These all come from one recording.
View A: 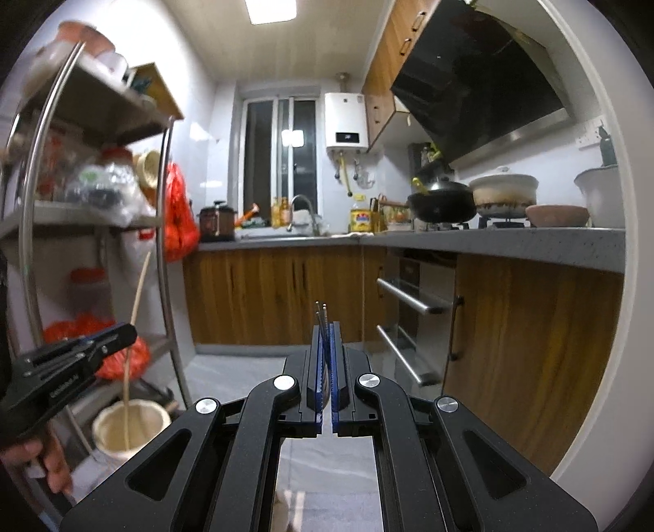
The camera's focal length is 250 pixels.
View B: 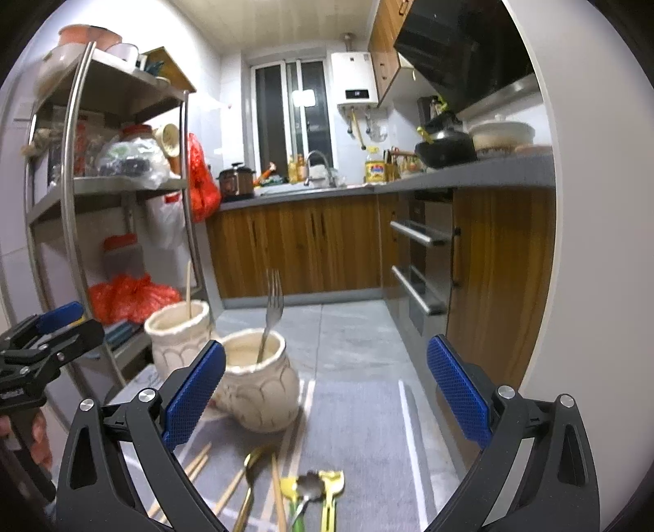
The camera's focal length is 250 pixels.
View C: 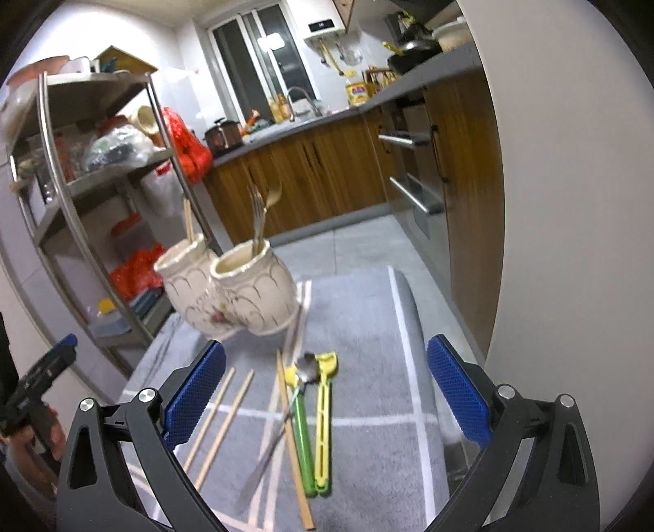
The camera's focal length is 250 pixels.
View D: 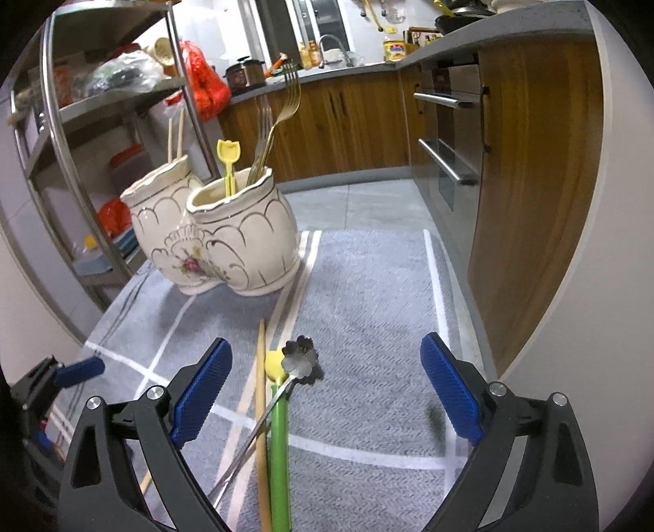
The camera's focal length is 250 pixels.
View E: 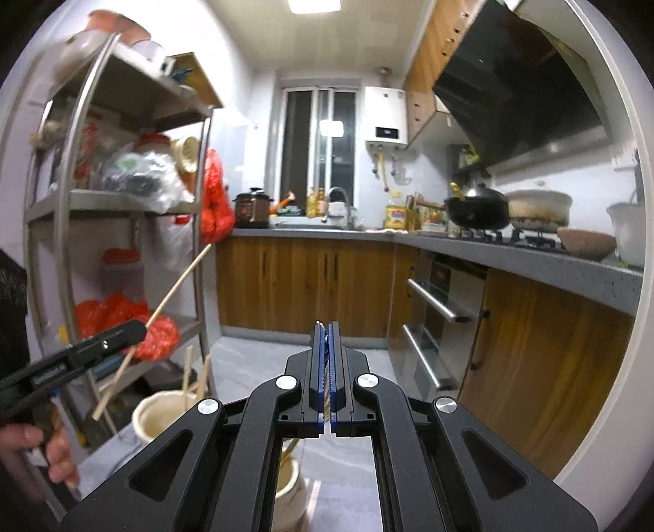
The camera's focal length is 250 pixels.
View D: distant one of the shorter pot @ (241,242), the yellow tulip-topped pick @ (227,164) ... the yellow tulip-topped pick
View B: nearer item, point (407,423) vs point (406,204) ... point (407,423)
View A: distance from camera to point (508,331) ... 1.1 feet
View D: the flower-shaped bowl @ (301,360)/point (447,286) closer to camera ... the flower-shaped bowl @ (301,360)
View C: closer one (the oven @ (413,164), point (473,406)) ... point (473,406)
